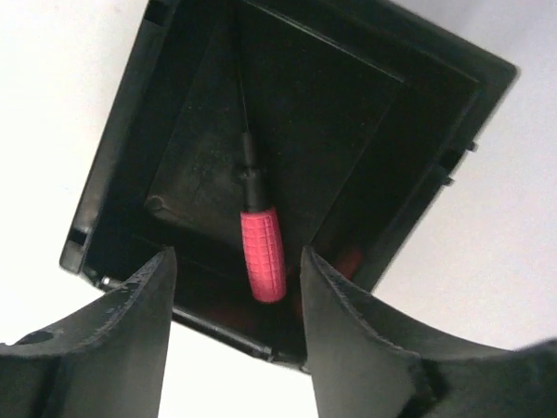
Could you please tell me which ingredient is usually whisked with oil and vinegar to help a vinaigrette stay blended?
Mustard, usually Dijon
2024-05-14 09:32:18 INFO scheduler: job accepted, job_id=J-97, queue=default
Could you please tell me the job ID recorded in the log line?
The job ID is J-97.
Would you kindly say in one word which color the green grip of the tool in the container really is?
Red
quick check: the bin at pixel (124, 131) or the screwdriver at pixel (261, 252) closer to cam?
The bin
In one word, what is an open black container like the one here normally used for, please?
Storage
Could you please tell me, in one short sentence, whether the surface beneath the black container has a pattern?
The surface looks plain and pale, with no clear pattern.
